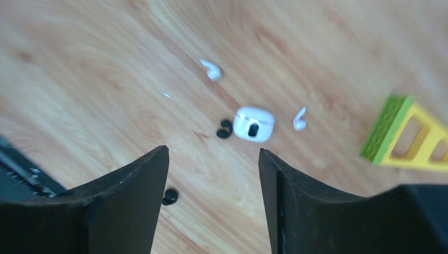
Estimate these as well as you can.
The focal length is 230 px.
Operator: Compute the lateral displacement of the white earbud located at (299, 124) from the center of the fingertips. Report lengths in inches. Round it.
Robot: 4 inches to the right
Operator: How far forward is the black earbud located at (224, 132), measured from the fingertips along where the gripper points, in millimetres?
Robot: around 115 millimetres
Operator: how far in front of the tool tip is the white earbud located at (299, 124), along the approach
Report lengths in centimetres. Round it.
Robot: around 12 centimetres
